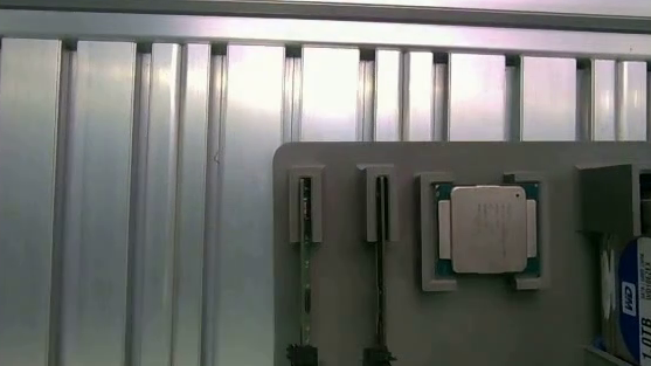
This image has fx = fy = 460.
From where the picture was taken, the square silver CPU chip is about 22.5 centimeters away.
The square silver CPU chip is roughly 3.7 centimeters across.
